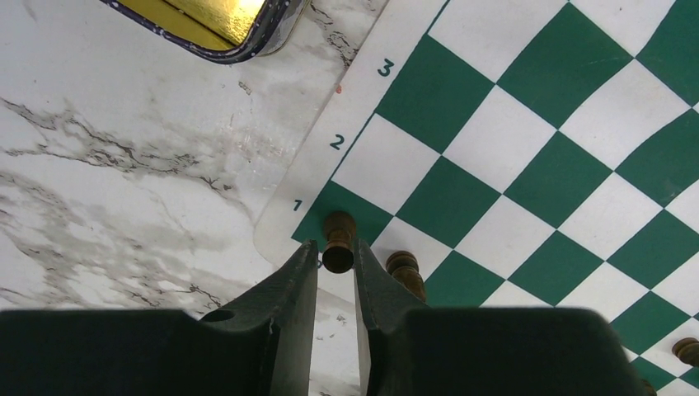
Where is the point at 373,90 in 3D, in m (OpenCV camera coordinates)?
(0.009, -0.047, 0.150)

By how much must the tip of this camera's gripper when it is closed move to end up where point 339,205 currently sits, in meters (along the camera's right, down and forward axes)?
(0.001, -0.018, 0.024)

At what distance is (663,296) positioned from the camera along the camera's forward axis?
0.20m

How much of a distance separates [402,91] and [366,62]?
0.064 ft

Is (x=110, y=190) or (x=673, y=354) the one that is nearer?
(x=110, y=190)

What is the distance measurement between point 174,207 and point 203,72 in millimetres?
67

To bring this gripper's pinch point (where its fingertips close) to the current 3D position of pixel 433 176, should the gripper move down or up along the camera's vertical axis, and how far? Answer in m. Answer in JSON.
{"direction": "up", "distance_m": 0.031}

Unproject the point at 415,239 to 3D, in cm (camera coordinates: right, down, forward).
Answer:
(3.2, 1.9, 18.2)

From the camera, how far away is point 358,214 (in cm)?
17.5

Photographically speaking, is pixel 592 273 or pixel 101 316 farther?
pixel 592 273

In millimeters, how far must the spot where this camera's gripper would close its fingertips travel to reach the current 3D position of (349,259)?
9

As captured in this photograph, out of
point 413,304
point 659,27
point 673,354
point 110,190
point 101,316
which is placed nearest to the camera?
point 101,316

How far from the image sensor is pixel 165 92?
5.94 inches

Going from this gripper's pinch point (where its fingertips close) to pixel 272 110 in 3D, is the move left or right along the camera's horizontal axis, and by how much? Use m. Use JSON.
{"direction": "left", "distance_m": 0.028}

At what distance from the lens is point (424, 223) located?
0.583 feet

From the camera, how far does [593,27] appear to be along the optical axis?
0.459ft

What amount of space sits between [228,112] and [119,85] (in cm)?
4.6

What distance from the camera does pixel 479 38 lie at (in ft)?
0.47

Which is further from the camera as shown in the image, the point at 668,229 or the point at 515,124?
the point at 668,229

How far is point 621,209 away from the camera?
0.575 ft

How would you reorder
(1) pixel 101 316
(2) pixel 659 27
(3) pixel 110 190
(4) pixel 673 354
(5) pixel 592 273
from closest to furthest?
1. (1) pixel 101 316
2. (2) pixel 659 27
3. (3) pixel 110 190
4. (5) pixel 592 273
5. (4) pixel 673 354

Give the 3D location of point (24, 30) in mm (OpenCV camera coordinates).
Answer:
(-130, -68, 141)

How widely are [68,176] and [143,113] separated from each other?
0.170 feet

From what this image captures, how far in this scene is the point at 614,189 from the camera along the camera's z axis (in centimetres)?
17.0

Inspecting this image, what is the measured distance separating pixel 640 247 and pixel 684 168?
44mm

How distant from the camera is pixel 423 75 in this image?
14.8 cm

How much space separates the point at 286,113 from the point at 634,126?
0.506ft
